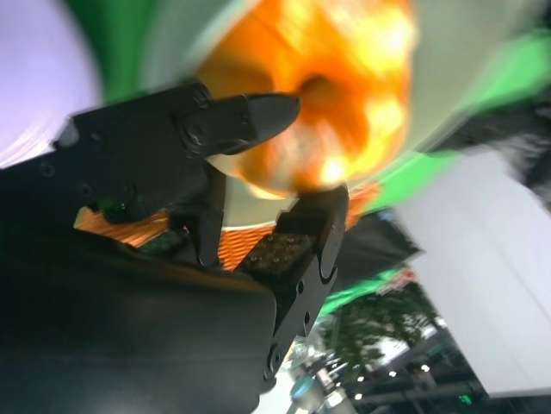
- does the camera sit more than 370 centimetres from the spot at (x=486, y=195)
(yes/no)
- No
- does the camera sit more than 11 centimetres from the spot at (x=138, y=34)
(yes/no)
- Yes
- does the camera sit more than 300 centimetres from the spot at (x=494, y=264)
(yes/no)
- No
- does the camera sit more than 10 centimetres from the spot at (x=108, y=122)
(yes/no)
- No
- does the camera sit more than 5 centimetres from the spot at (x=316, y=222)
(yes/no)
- Yes
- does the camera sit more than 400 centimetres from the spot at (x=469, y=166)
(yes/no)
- No
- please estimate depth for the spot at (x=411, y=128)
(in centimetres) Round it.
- 24 centimetres
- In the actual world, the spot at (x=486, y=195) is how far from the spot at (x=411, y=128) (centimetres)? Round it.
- 215 centimetres
